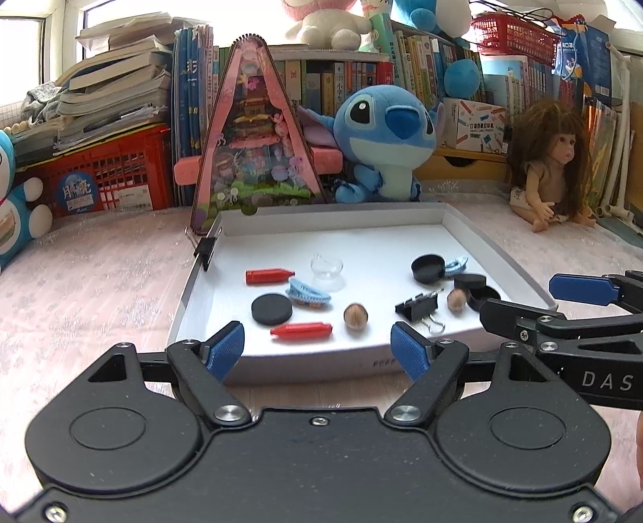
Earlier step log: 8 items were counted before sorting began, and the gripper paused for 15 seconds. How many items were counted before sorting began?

8 items

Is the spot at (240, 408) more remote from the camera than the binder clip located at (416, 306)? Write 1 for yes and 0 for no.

0

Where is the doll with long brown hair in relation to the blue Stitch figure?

The doll is sitting to the right of the Stitch figure, in front of the books.

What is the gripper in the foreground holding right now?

Nothing

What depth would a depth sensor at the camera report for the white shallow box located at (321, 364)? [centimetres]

17.2 cm

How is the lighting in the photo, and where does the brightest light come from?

The scene is well lit by daylight, with the brightest light coming from the windows at the back.

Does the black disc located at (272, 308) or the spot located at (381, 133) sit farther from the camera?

the spot located at (381, 133)

